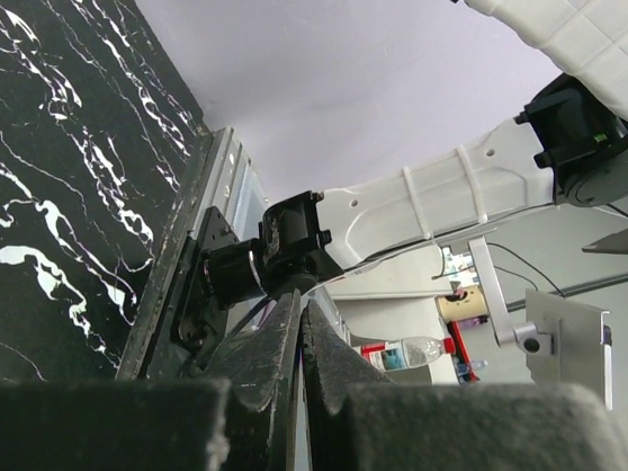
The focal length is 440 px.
Operator: depth of point (86, 363)
In mm, please. Digits only.
Robot: 284
Operator: How far apart are point (207, 37) and point (495, 59) in real space, point to point? In mm, please. Digits only.
Robot: 388
Operator: Find the distance between point (406, 36) and the camera. In mm, please. Digits only.
Robot: 588
Operator: Tell me if point (133, 90) is nearer to the camera than 1000 millimeters. Return a boolean.
Robot: true
Operator: Tell me the distance between the camera and point (207, 37). In mm, please. Digits only.
Robot: 581
Operator: Is point (324, 392) more remote from the camera than point (495, 59)? Return a boolean.
Robot: false
Operator: Point (133, 90) from point (324, 392), distance? In mm, please. Digits only.
Robot: 458
Operator: What's the z-distance of point (489, 114) from the camera? In mm, please. Digits only.
Robot: 666
